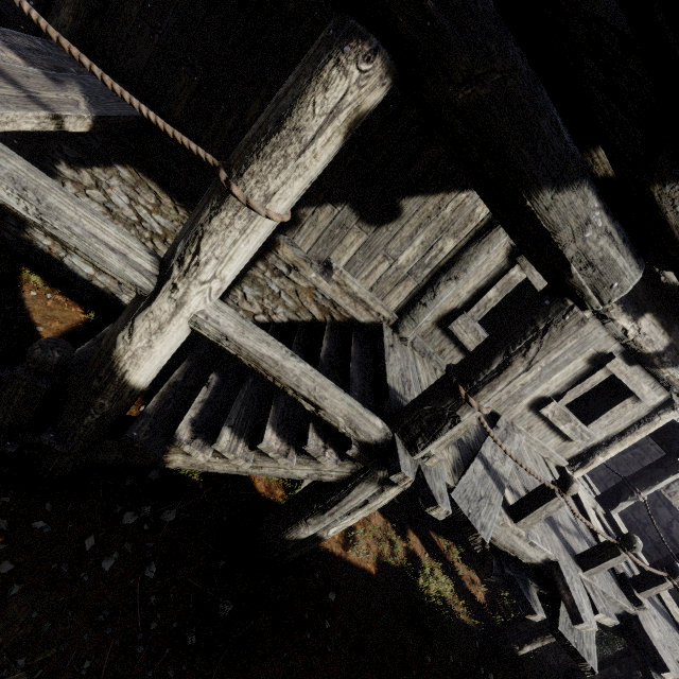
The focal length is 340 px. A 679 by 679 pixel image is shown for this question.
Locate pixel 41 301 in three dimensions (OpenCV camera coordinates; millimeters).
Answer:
(-3845, -487, 4387)

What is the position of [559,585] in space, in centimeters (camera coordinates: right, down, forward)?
(246, 275, 379)

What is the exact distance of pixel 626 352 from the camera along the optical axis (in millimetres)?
5328

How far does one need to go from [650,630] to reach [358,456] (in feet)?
17.4

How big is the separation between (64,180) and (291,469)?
4246mm

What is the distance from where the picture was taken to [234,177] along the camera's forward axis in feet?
6.48

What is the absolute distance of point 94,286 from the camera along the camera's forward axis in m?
4.66

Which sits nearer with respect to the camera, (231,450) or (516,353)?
(516,353)

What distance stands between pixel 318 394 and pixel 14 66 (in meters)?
3.24

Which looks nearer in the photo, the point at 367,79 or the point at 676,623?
the point at 367,79

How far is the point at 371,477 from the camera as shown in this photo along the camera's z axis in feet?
10.3

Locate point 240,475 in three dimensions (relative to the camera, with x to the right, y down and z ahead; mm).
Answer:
(-1355, 1862, 4637)

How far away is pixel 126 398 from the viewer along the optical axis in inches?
110

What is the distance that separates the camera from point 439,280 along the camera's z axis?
4.58m

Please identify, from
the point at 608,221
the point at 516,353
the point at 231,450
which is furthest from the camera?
the point at 231,450

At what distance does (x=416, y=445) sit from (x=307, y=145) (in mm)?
2471

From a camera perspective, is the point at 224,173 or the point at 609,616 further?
the point at 609,616

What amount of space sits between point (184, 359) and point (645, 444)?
15.4m

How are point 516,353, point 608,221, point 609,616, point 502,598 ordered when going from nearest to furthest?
point 608,221, point 516,353, point 609,616, point 502,598

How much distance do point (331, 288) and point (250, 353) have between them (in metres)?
2.29

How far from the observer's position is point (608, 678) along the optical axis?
6.00 meters

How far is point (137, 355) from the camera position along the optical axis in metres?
2.52

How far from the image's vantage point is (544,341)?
8.52ft
